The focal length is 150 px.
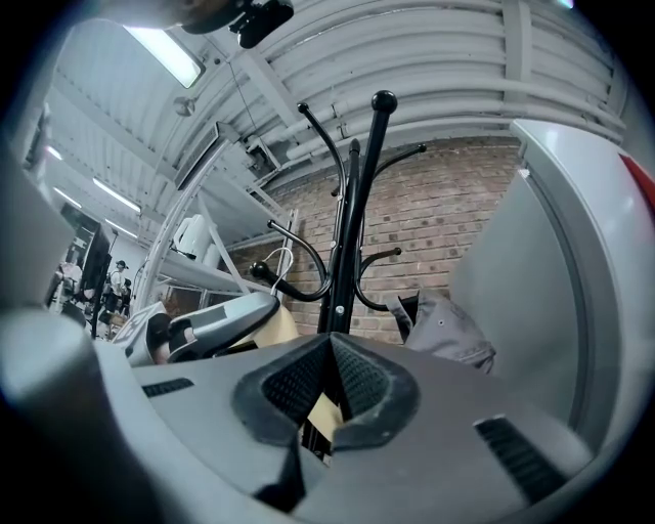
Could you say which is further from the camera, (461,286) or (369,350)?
(461,286)

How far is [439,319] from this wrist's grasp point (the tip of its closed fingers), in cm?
12.1

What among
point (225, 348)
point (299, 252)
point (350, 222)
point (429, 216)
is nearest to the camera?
point (225, 348)

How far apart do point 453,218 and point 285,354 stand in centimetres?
89.9

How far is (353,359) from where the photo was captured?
0.080 metres

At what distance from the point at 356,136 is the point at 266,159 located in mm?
1061

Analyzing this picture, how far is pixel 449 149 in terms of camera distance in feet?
2.562

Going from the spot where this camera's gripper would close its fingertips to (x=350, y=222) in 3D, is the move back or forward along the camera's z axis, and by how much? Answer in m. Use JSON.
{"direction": "forward", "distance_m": 0.089}

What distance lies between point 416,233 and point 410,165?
0.549 metres

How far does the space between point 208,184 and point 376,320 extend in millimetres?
1059

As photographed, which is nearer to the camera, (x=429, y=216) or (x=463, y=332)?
(x=463, y=332)

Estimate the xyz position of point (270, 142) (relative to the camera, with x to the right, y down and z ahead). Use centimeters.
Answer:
(-48.7, -98.5, 108.7)

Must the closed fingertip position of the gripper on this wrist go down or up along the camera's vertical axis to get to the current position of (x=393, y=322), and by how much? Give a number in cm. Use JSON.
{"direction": "down", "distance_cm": 22.1}

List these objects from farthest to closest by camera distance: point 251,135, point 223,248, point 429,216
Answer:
1. point 251,135
2. point 429,216
3. point 223,248

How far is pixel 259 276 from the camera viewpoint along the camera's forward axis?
165 mm

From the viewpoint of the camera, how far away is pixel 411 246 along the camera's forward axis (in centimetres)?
69.1

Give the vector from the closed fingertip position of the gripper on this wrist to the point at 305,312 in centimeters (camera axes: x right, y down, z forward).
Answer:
(-11.8, 24.3, 71.1)

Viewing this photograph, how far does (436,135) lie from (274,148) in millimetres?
1421

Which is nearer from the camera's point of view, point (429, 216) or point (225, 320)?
point (225, 320)

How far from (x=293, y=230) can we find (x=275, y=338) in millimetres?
908

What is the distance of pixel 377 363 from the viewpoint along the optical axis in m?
0.065

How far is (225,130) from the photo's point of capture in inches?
40.52

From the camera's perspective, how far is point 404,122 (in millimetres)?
788

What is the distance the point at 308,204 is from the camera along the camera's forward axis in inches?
45.72

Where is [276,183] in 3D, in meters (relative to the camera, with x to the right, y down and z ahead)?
(-0.562, -0.824, 1.553)

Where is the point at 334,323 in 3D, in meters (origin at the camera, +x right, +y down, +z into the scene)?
(0.008, 0.093, 0.211)

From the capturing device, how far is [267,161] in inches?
58.94
